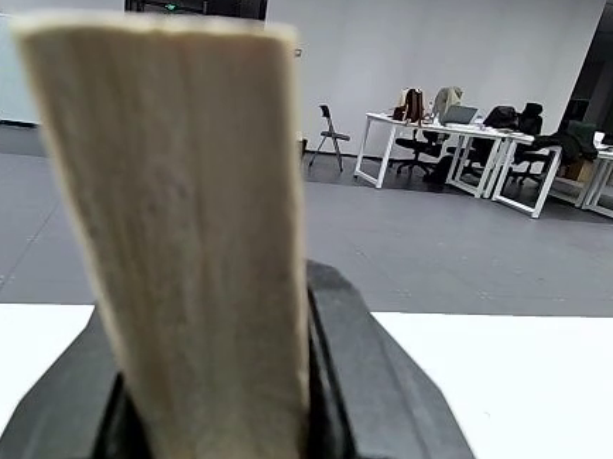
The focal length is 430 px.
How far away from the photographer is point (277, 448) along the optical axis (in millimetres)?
60

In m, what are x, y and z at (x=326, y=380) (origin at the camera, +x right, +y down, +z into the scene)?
(0.003, 0.020, 0.057)

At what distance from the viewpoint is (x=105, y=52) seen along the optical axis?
1.84 inches

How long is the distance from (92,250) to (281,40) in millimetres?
34

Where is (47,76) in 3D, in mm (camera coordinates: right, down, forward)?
(-29, -17, 47)

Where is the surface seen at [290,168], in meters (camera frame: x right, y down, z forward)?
(-0.002, -0.008, 0.054)

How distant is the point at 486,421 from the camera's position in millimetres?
346

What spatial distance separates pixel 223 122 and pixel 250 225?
0.013m

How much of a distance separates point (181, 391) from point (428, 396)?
3.4 cm

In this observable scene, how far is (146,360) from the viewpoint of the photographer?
5.4cm

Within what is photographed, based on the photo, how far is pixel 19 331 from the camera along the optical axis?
12.93 inches

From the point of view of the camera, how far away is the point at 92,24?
0.154 feet

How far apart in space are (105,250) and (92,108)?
1.7 centimetres

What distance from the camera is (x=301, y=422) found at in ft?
0.197

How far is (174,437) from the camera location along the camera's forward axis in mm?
58

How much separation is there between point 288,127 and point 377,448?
4.0cm

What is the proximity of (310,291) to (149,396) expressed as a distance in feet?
0.093

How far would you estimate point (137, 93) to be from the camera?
0.158 feet
